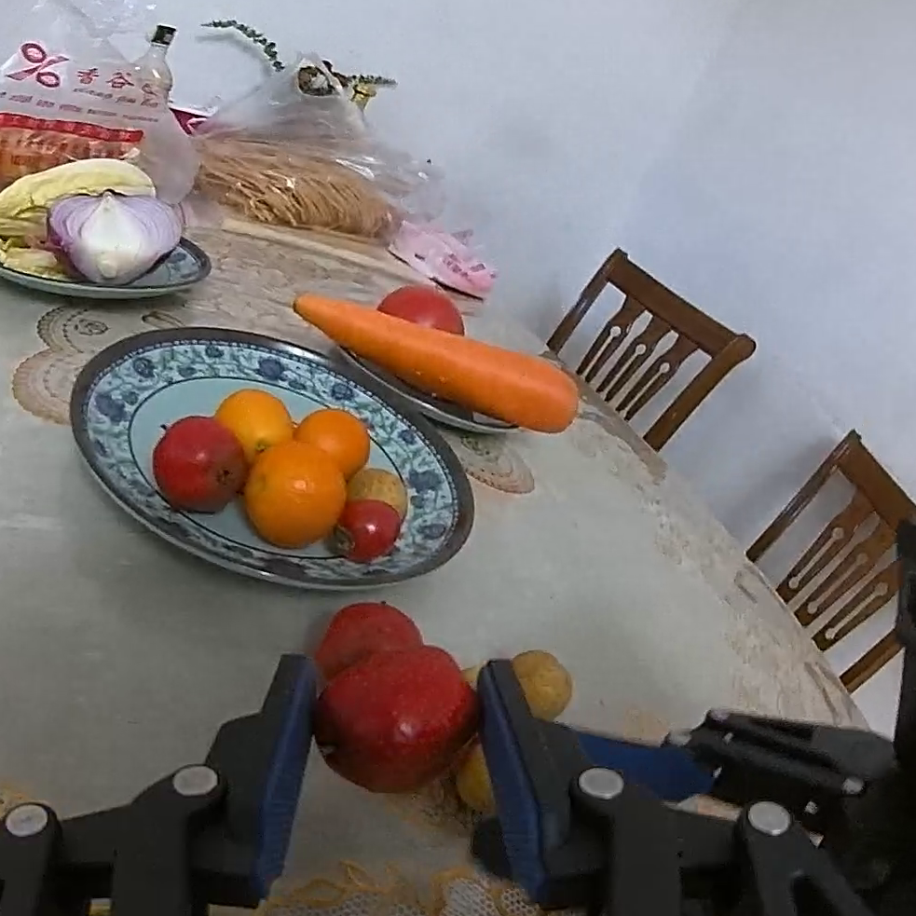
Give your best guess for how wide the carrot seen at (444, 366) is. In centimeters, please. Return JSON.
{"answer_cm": 3.8}
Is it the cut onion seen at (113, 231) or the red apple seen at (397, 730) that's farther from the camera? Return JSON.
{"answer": "cut onion"}
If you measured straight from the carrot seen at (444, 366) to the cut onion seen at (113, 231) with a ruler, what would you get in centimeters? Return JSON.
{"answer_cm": 21.3}
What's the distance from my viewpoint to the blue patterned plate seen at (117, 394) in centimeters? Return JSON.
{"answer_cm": 21.6}
